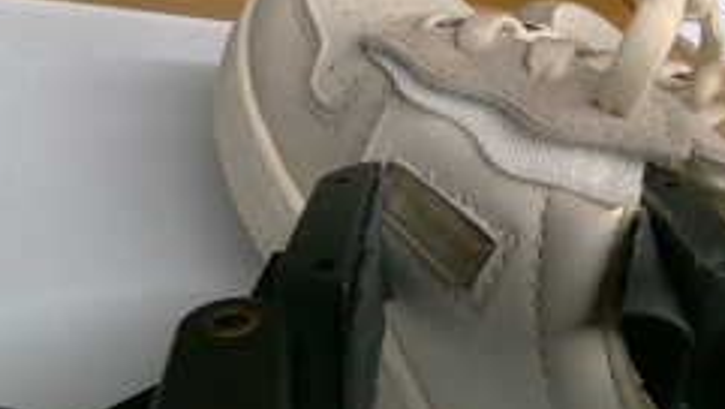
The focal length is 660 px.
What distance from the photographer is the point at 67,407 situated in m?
0.133

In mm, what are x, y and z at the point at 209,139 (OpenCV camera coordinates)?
(-42, -18, 187)

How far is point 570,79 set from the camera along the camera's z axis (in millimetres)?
108

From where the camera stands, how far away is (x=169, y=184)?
17.3 cm

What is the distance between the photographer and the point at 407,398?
9.8cm

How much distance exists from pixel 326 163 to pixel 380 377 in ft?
0.129

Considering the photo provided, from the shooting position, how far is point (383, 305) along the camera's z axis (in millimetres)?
99

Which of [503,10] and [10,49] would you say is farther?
[503,10]

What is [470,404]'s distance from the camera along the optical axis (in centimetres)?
9.3

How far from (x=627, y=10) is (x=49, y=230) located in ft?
1.083

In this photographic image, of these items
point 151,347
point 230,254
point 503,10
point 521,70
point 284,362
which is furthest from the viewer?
point 503,10

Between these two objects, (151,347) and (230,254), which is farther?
(230,254)

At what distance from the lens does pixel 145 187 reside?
0.557 ft

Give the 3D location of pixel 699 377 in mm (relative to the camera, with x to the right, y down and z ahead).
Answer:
(40, 20, 73)

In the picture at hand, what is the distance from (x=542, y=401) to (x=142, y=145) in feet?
0.422

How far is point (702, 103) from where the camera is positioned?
0.141m

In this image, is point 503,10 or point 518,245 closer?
point 518,245

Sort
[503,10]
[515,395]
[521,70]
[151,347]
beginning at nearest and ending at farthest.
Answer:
[515,395] → [521,70] → [151,347] → [503,10]

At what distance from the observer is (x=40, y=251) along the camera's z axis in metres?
0.150

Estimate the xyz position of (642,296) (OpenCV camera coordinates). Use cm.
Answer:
(3.6, 1.2, 8.0)

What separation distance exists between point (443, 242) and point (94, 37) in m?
0.141

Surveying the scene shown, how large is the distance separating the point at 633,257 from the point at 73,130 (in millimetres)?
141
